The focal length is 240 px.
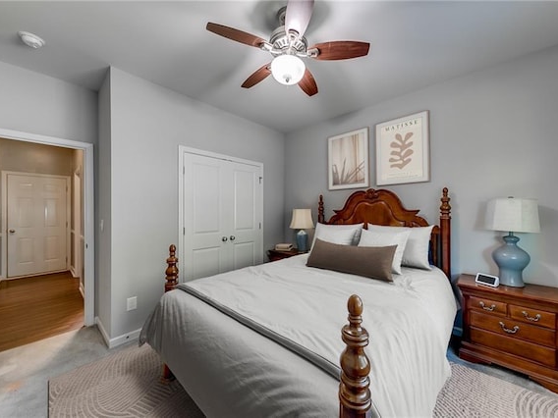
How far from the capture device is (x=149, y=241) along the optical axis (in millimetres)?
2656

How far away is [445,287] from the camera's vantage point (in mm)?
2033

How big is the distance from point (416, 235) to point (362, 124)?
63.7 inches

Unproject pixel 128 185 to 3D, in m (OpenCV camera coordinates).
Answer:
(-1.50, -0.23, 2.48)

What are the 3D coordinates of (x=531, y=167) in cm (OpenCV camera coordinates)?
(221, -36, 204)

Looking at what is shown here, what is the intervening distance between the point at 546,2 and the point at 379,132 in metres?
1.58

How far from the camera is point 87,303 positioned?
9.20ft

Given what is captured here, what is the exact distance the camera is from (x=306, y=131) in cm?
388

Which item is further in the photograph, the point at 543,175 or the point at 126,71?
the point at 126,71

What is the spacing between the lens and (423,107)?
2.65 meters

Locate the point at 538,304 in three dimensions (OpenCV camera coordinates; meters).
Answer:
(1.90, 0.70, 1.71)

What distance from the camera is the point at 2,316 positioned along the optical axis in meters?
2.99

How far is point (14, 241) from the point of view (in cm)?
466

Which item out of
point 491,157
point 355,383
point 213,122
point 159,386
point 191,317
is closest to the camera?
point 355,383

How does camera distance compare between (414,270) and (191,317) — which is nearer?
(191,317)

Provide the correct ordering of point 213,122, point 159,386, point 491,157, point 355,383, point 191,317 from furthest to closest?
1. point 213,122
2. point 491,157
3. point 159,386
4. point 191,317
5. point 355,383

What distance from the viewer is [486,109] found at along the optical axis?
2269mm

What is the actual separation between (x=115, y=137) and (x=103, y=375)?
2052mm

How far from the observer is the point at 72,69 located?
242 cm

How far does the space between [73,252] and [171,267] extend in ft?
15.3

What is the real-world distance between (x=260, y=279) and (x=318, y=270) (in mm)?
607

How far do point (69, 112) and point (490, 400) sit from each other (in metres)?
4.45

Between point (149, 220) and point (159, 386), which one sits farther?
point (149, 220)
